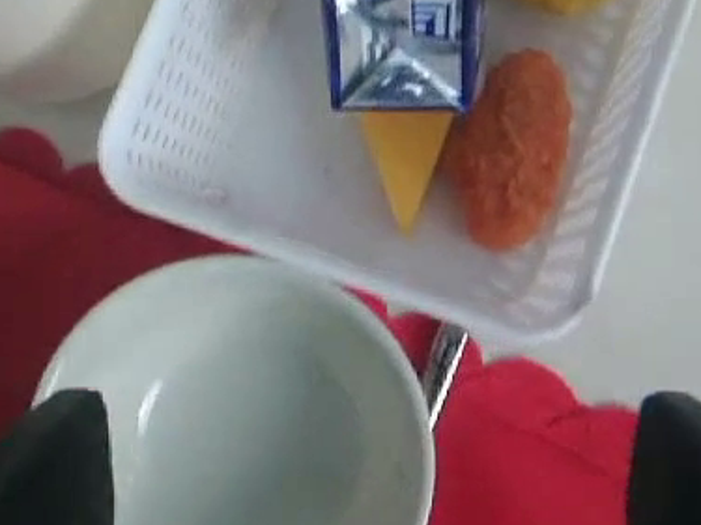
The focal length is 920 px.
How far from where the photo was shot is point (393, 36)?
0.271 meters

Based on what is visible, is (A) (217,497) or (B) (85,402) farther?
(A) (217,497)

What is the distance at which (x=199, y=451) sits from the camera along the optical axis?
33.3 cm

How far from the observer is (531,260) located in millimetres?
334

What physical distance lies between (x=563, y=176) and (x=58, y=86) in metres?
0.186

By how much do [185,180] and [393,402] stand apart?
4.13 inches

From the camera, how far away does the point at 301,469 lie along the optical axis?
33.0cm

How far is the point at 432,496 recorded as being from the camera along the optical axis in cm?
32.7

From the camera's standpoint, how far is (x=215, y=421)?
0.333m

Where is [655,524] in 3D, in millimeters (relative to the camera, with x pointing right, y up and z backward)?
(37, -31, -113)

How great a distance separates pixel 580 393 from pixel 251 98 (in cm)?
16.3

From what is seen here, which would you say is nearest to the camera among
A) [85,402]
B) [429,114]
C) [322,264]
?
[85,402]

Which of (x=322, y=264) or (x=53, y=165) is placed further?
(x=53, y=165)

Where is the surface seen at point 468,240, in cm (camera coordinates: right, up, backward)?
(4.3, 0.8, -33.7)

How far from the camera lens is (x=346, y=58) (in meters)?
0.276

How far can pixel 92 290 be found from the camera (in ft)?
1.137

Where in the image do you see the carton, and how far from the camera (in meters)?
(404, 14), 0.266 meters

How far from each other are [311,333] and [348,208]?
5.4 cm
